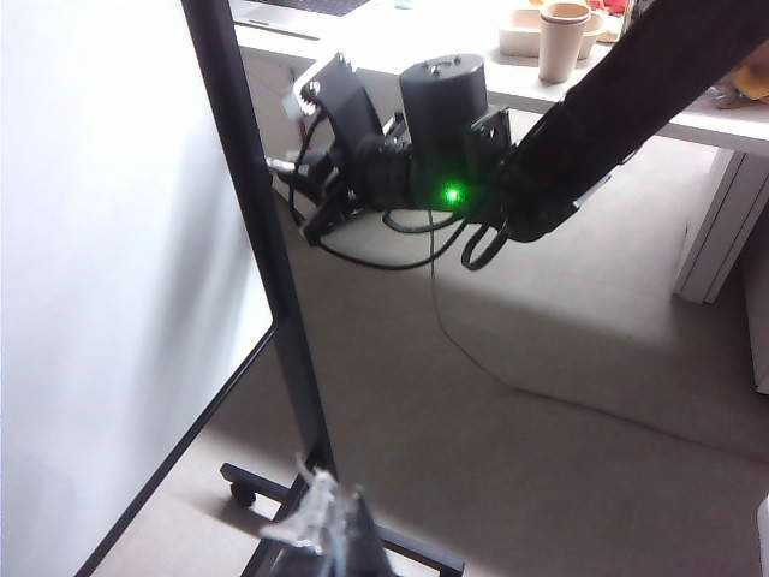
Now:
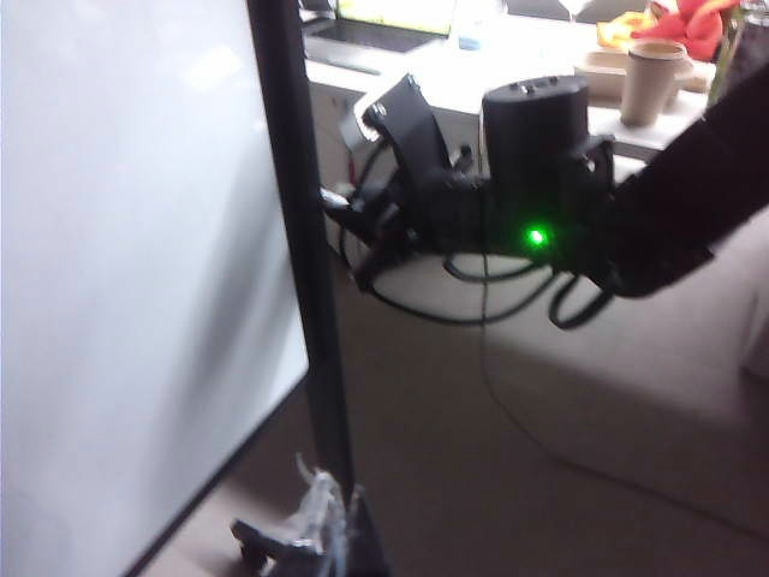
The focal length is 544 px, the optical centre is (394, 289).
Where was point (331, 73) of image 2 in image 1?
[274, 40]
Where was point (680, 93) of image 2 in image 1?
[593, 47]
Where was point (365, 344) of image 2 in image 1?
[329, 297]
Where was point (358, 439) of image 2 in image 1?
[328, 383]
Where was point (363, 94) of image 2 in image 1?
[304, 60]
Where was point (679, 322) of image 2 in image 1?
[617, 257]
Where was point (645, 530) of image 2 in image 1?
[584, 440]
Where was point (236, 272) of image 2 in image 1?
[197, 237]
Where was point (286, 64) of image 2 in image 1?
[223, 60]
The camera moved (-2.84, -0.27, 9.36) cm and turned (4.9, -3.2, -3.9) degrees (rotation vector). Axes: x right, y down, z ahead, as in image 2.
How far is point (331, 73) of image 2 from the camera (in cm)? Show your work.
Match in image 1: (274, 40)
Lens distortion: small
Corrected for the turn = (274, 40) rotated by (-4.9, 3.2, 3.9) degrees = (324, 90)
Disparity in y = 90 - 73 = 17 px
Pixels from centre = 90 - 289 = -199 px
Depth = (focal length * move down - pixels from centre * move ahead) / disparity = (544 * (-0.27) - (-199) * 9.36) / 17 = (-146.88 - (-1862.64)) / 17 = 1715.76 / 17 = 100.9 cm
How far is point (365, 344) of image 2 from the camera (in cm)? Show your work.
Match in image 1: (329, 297)
Lens distortion: small
Corrected for the turn = (329, 297) rotated by (-4.9, 3.2, 3.9) degrees = (357, 340)
Disparity in x = 357 - 365 = -8 px, too small to triangulate
Depth by eye: about 151.1 cm
